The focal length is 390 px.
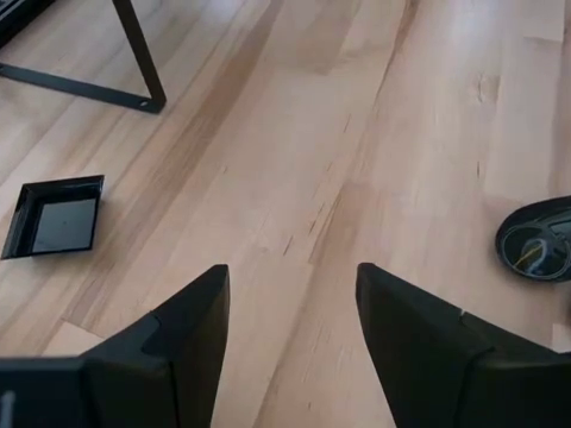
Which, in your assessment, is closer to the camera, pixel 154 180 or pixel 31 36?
pixel 154 180

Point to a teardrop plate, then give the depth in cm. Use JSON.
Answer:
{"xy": [566, 232], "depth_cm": 24.3}

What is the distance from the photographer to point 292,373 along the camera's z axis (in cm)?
21.6

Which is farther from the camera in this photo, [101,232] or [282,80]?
[282,80]

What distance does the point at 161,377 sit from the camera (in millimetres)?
53

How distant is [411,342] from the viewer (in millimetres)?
77

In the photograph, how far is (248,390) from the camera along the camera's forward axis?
0.21m

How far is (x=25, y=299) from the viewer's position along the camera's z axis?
241mm

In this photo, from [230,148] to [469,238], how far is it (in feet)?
0.60

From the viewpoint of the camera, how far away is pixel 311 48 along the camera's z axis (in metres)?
0.37

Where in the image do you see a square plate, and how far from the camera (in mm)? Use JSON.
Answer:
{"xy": [56, 220], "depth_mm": 267}

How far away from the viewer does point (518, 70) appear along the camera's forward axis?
1.118ft

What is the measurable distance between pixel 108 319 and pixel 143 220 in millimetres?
72

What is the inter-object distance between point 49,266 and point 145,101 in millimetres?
163

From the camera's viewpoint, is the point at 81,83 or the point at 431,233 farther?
the point at 81,83

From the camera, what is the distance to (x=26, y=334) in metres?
0.23

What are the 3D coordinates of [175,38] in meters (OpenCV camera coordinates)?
(-0.112, -0.178, 0.384)

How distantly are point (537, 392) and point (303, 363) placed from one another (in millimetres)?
183

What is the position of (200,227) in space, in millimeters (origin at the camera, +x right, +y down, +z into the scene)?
(-60, 10, 266)
